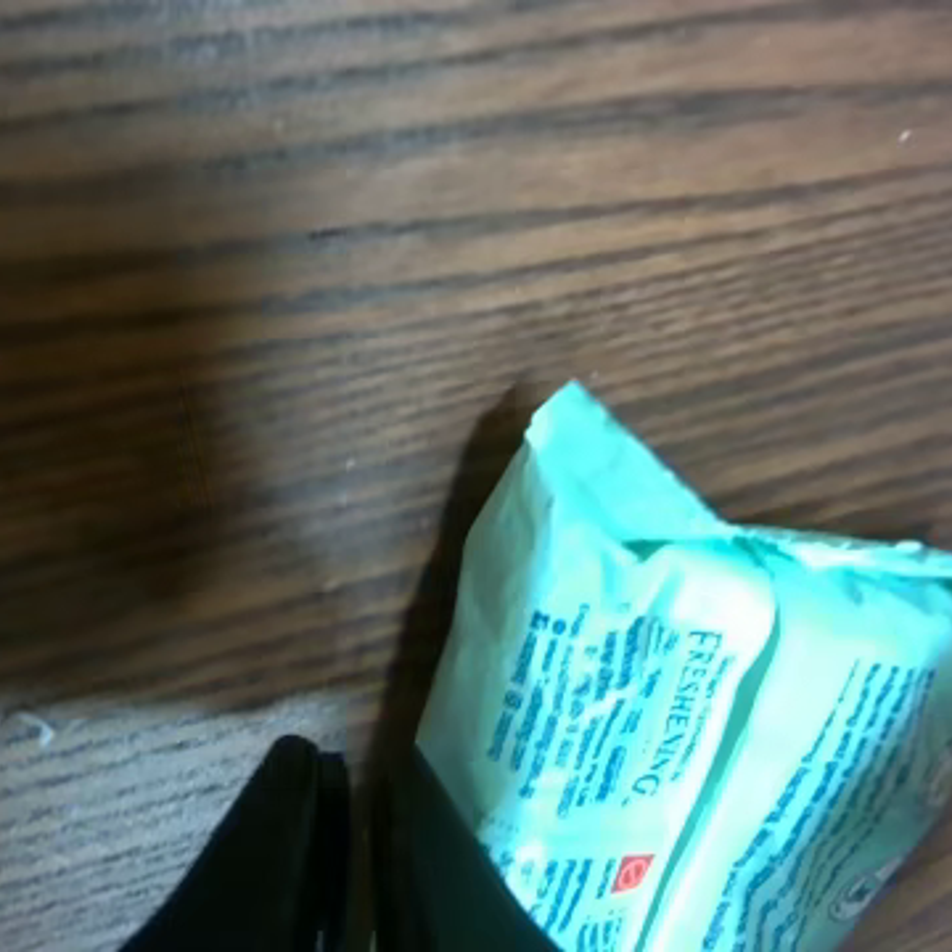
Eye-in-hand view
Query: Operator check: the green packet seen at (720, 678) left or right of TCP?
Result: Right.
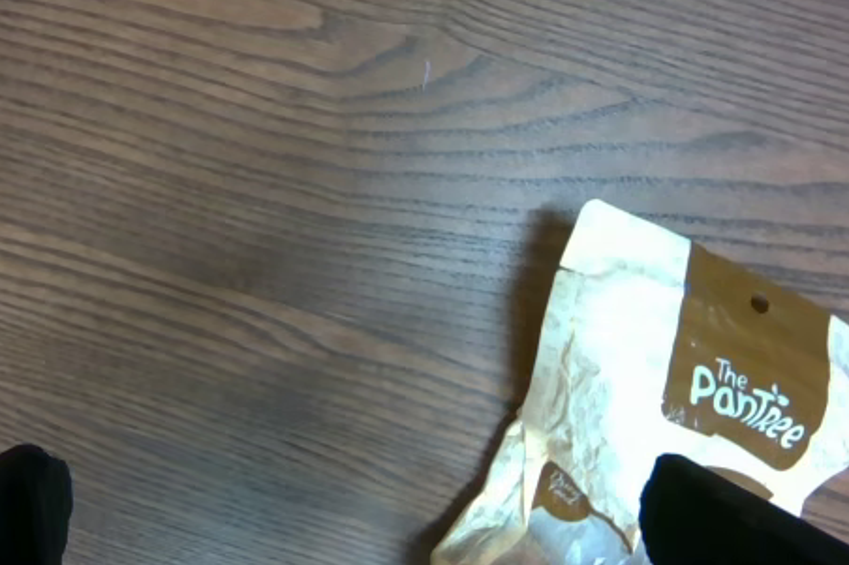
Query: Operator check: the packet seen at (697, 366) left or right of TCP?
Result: Right.
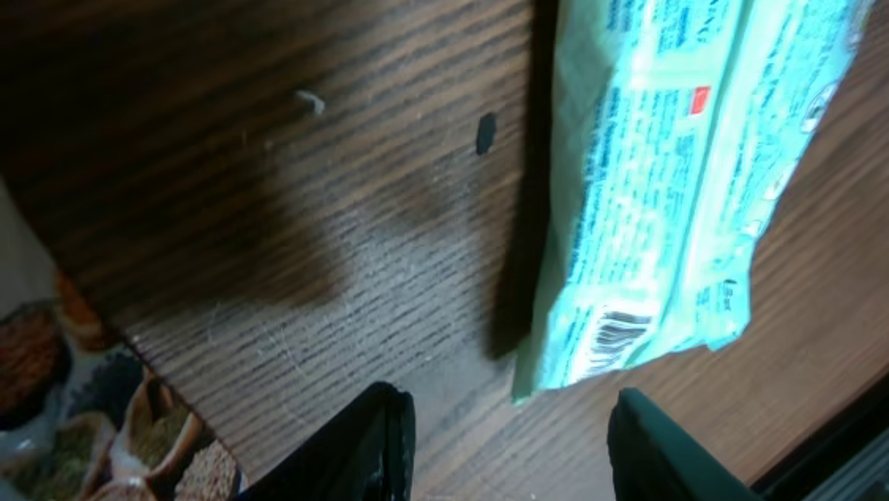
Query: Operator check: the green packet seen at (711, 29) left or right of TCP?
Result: Right.
